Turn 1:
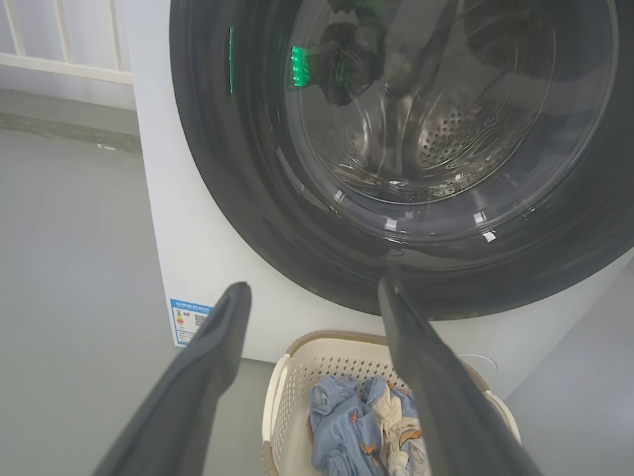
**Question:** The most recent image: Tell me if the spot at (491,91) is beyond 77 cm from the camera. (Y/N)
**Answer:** N

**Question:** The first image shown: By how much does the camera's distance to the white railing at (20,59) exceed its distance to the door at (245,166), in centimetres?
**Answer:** 68.6 cm

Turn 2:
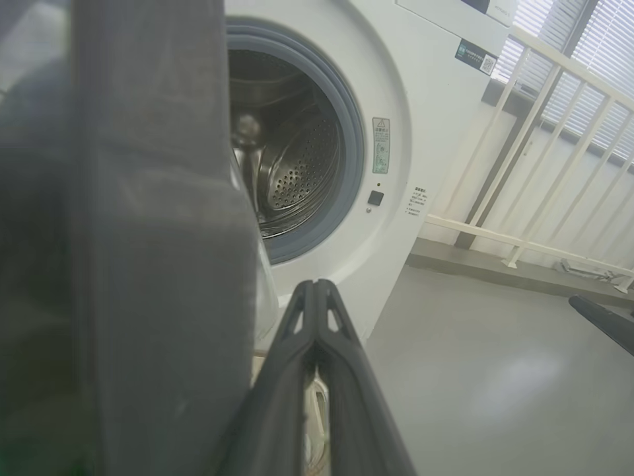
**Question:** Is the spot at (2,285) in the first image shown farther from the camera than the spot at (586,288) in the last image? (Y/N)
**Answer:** N

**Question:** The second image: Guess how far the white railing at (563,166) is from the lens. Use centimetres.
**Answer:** 139.9 cm

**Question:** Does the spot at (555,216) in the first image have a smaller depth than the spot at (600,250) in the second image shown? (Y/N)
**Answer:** Y

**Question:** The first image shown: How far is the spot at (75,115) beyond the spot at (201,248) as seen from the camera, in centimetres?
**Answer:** 72.3 cm

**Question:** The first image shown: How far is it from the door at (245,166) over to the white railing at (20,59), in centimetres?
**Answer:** 123.3 cm

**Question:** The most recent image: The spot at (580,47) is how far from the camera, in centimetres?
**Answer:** 123.2 cm

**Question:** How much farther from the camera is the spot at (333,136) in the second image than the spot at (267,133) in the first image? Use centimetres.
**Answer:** 13.9 cm

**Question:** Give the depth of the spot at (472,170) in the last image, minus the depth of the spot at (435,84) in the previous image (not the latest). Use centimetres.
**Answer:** 113.9 cm

